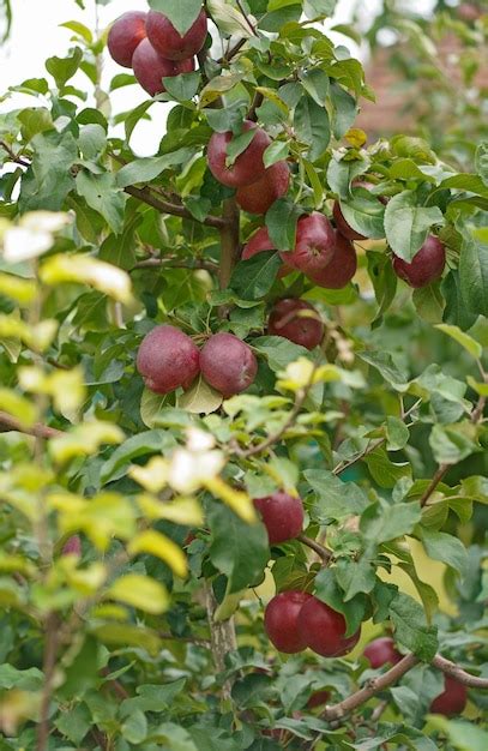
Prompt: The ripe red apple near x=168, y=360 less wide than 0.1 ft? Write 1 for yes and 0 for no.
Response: 0

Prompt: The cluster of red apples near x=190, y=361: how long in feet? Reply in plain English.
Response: It comes to about 0.5 ft.

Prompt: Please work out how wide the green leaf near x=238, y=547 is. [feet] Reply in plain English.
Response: Best guess: 0.2 ft.

